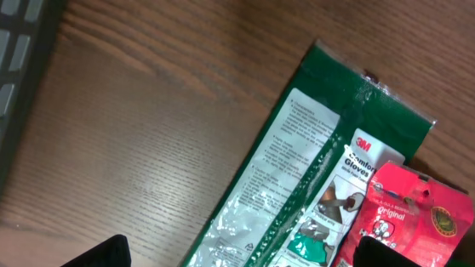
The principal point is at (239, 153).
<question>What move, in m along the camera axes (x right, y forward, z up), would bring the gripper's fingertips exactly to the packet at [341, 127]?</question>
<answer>0.093, 0.156, 0.057</answer>
